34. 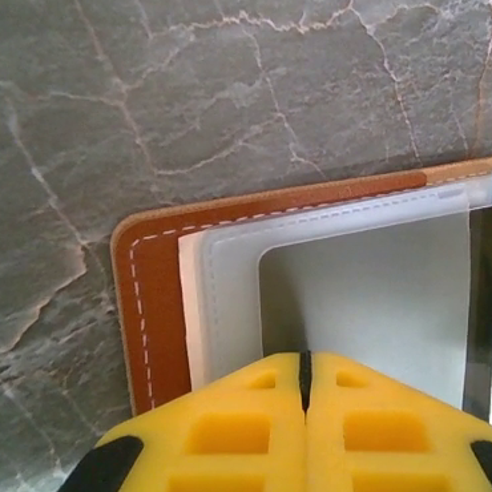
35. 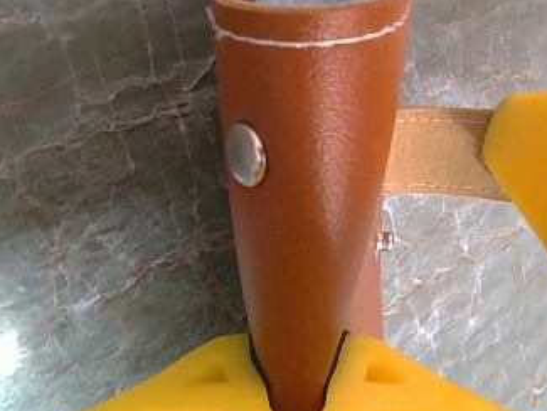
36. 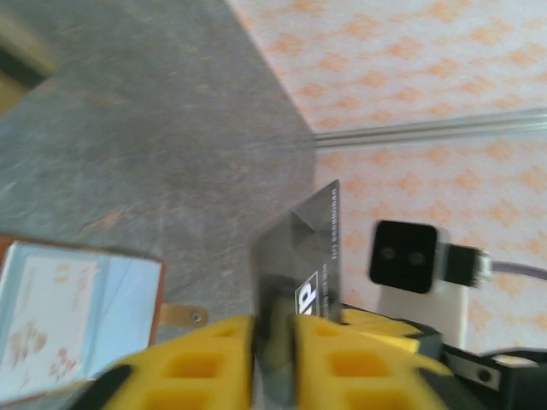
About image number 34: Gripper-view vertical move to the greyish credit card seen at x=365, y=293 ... up
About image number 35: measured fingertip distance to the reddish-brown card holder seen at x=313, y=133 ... 0.047 m
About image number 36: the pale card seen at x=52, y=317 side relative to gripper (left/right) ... left
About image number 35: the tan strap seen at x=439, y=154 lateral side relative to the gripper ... right
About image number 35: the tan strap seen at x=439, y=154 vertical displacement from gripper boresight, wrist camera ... 0.004 m up
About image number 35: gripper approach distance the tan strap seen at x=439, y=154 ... 0.061 m
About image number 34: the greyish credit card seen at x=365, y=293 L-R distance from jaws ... 0.011 m to the right
